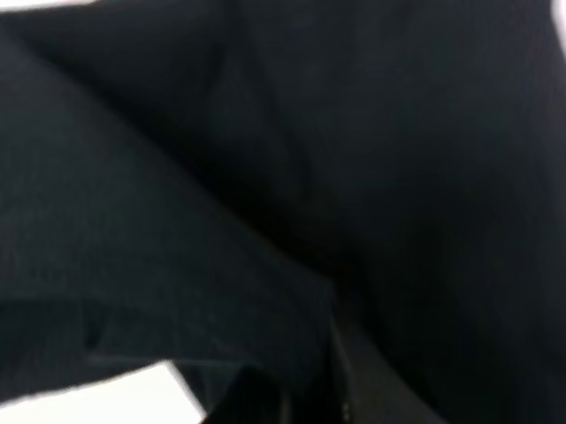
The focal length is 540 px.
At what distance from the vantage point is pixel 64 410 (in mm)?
218

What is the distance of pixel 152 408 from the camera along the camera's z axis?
0.735ft

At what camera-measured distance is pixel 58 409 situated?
21.7 centimetres

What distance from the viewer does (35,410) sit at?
216mm
